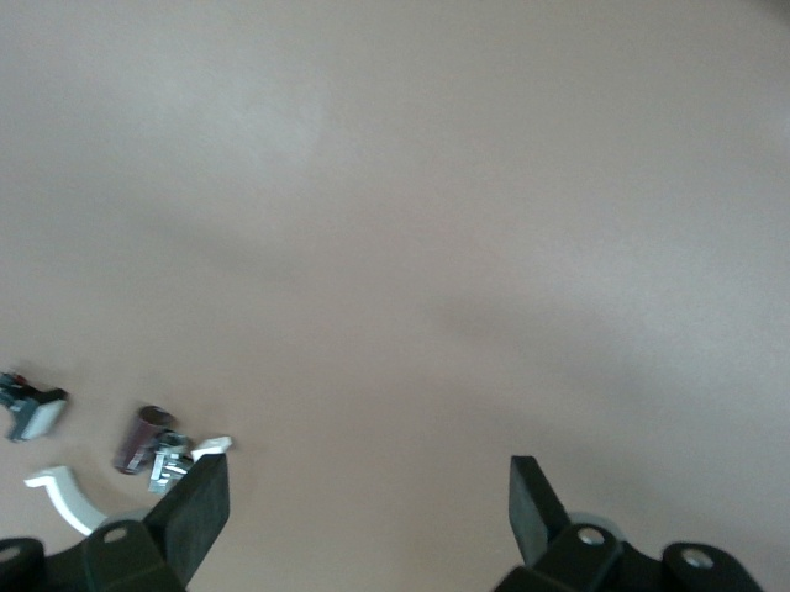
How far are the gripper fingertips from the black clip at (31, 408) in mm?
432
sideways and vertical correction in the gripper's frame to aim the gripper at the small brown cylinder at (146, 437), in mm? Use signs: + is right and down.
(-226, 89)
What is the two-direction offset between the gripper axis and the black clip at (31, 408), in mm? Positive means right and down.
(-331, 62)
